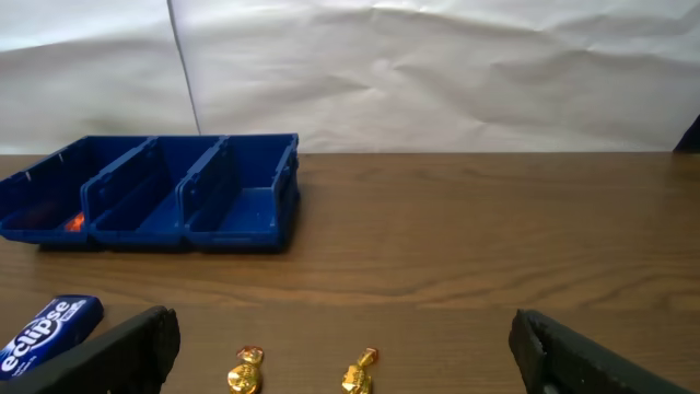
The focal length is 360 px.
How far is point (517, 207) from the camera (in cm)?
45.9
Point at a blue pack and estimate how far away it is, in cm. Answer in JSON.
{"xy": [59, 328], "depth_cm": 26.8}
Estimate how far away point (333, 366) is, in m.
0.272
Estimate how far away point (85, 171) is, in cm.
45.4
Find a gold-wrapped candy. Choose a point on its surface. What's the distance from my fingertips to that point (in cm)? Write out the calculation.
Where the fingertips would meet: pixel (349, 310), depth ≈ 9.9 cm
Gold-wrapped candy: pixel (244, 375), depth ≈ 26.0 cm
Ahead = object depth - fingertip depth = 26.0 - 9.9 = 16.1 cm
Right of the fingertips ≈ -7.6 cm
Down from the fingertips ≈ 9.7 cm
Total distance = sqrt(ahead^2 + right^2 + down^2) = sqrt(16.1^2 + (-7.6)^2 + 9.7^2) = 20.3 cm
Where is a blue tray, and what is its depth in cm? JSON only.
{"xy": [200, 190], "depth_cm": 37.4}
